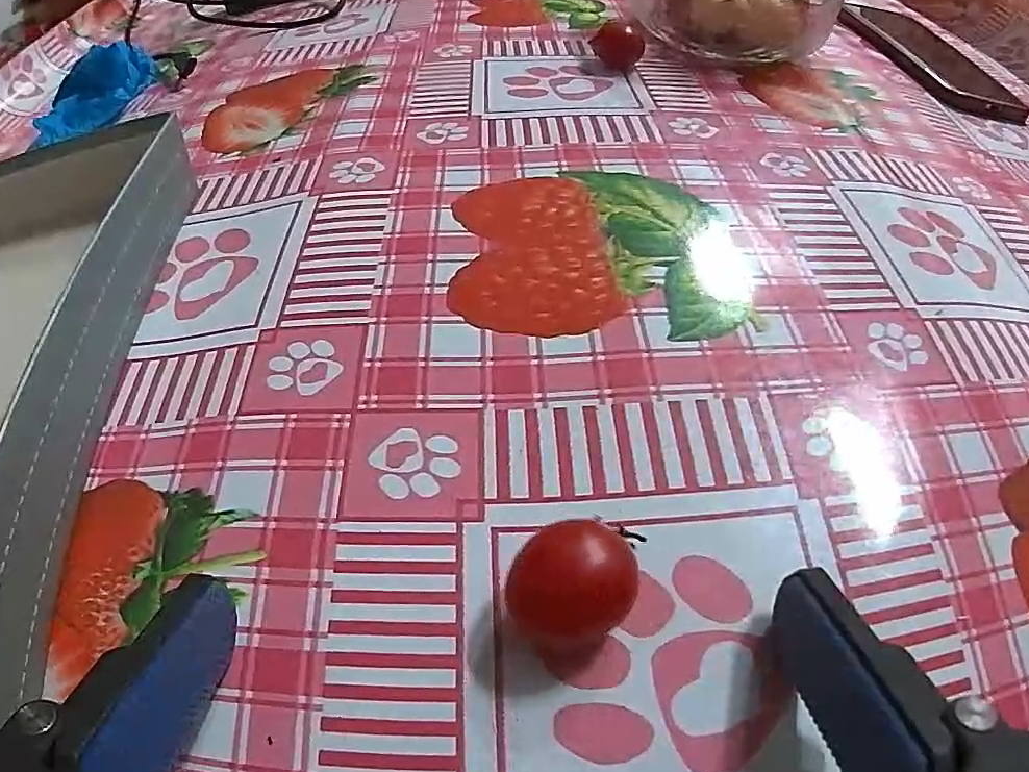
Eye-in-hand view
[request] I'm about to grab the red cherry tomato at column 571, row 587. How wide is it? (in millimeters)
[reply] 22
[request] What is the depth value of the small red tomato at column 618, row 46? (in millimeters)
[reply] 260
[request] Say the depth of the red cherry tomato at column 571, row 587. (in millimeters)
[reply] 98
